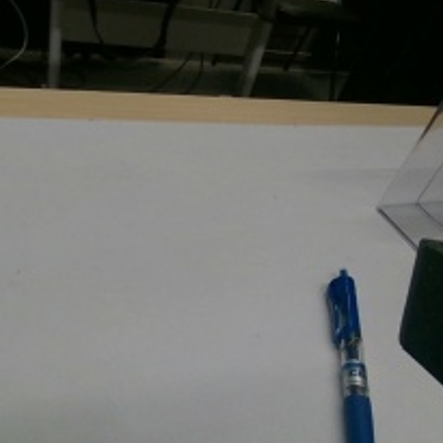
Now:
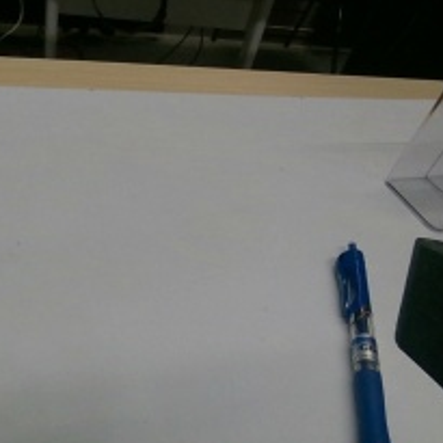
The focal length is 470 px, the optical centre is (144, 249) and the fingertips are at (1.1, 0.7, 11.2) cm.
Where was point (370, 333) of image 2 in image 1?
[360, 359]
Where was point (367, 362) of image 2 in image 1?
[357, 387]
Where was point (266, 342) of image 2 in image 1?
[258, 367]
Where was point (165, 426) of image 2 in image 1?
out of view
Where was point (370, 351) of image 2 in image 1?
[360, 376]
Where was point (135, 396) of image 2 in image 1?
[127, 419]
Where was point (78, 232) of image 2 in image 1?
[75, 259]
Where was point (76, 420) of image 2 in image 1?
[69, 442]
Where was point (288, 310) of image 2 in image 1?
[279, 335]
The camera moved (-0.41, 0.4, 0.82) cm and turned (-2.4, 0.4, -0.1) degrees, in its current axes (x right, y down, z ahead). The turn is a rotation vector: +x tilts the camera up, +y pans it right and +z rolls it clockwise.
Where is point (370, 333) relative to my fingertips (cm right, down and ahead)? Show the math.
Same point in image 1: (360, 359)
Lens distortion: small
With the camera's turn undone = (360, 359) rotated by (2.4, -0.4, 0.1) degrees = (354, 338)
Parallax in x = 354 - 370 = -16 px
Pixels from centre = 354 - 144 = 210 px
Depth = (focal length * move right - pixels from centre * move ahead) / parallax = (470 * (-0.41) - 210 * 0.82) / (-16) = (-192.7 - 172.2) / (-16) = -364.9 / (-16) = 22.8 cm
Right of the camera = (x - centre x) * depth / focal length = (370 - 144) * 22.8 / 470 = 11.0 cm
Down from the camera = (y - centre y) * depth / focal length = (333 - 249) * 22.8 / 470 = 4.1 cm
Offset = (right, down, depth) - fingertips = (11.0, 4.1, 22.8) - (1.1, 0.7, 11.2) = (9.9, 3.4, 11.6) cm
If I closed now, would that point be between the fingertips? no
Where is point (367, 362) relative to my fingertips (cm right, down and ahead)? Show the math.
Same point in image 1: (357, 387)
Lens distortion: small
With the camera's turn undone = (357, 387) rotated by (2.4, -0.4, 0.1) degrees = (350, 366)
Parallax in x = 350 - 367 = -17 px
Pixels from centre = 350 - 144 = 206 px
Depth = (focal length * move right - pixels from centre * move ahead) / parallax = (470 * (-0.41) - 206 * 0.82) / (-17) = (-192.7 - 168.92) / (-17) = -361.62 / (-17) = 21.3 cm
Right of the camera = (x - centre x) * depth / focal length = (367 - 144) * 21.3 / 470 = 10.1 cm
Down from the camera = (y - centre y) * depth / focal length = (362 - 249) * 21.3 / 470 = 5.1 cm
Offset = (right, down, depth) - fingertips = (10.1, 5.1, 21.3) - (1.1, 0.7, 11.2) = (9.0, 4.4, 10.1) cm
If I closed now, would that point be between the fingertips? no
